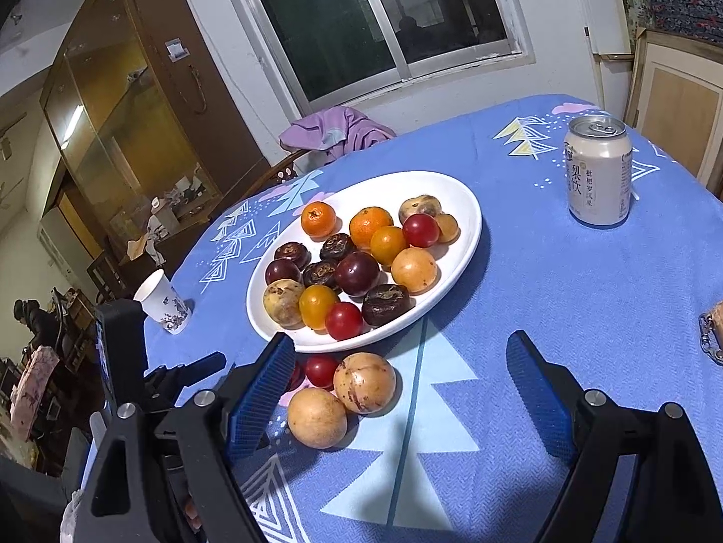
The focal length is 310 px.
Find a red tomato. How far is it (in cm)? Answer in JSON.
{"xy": [343, 321], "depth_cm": 22.5}
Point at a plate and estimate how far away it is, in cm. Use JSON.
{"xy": [387, 192], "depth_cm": 38.5}
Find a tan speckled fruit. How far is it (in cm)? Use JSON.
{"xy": [365, 382], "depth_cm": 18.4}
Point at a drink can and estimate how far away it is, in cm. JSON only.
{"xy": [598, 149], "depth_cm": 19.9}
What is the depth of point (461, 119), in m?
0.53
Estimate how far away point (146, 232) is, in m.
1.32
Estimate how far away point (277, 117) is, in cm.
131.3
